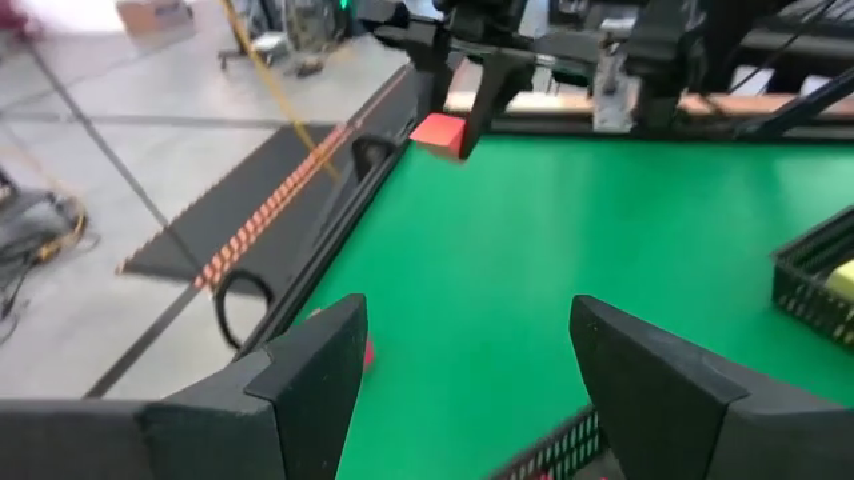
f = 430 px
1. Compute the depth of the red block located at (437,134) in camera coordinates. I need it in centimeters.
33.1
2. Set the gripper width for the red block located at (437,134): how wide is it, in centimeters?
3.8
